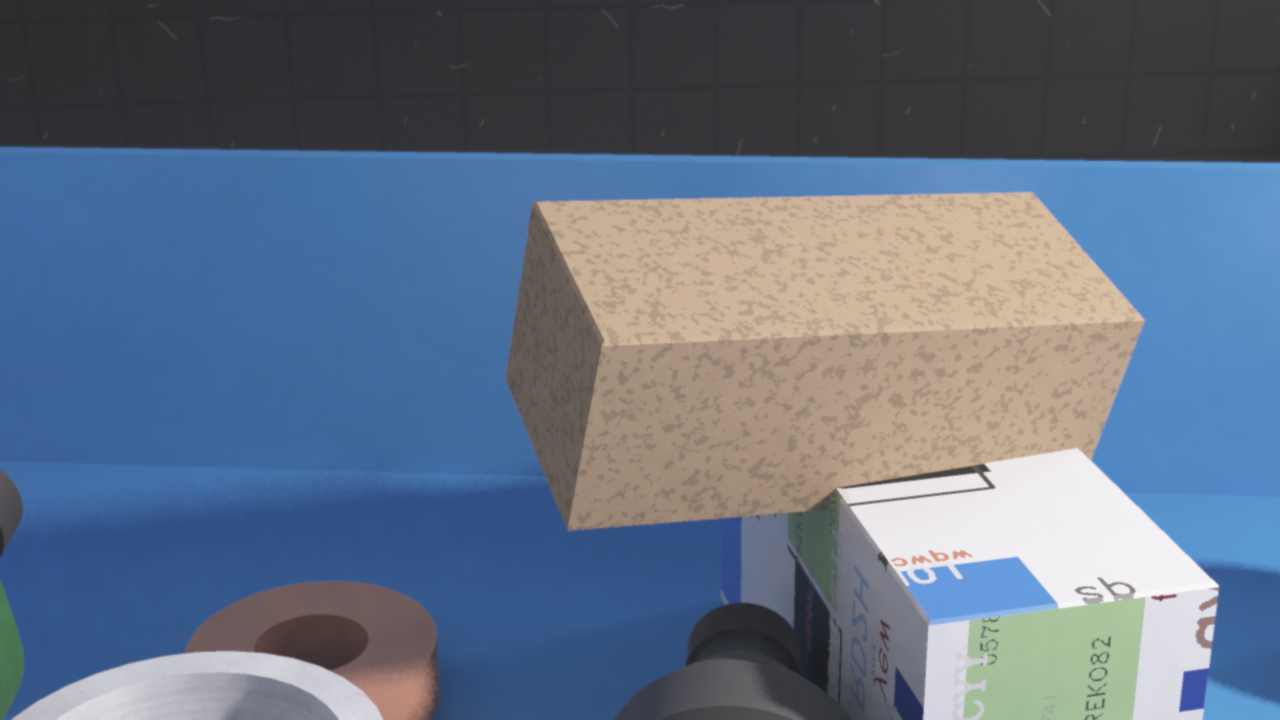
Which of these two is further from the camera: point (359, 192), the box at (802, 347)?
point (359, 192)
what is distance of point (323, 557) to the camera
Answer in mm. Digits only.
612
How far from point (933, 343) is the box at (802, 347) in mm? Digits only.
34
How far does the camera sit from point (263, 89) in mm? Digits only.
1009
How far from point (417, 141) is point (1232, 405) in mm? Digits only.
527
